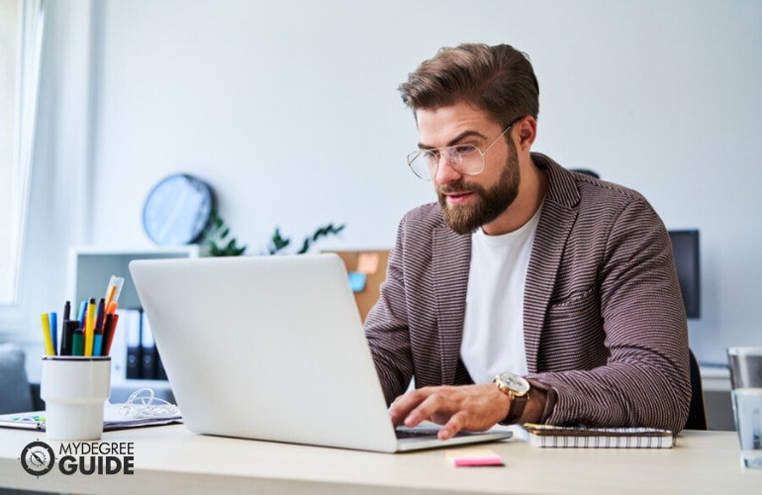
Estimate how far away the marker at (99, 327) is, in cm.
103.5
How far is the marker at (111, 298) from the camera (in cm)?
107.6
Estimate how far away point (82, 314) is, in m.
1.05
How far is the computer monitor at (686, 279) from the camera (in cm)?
323.8
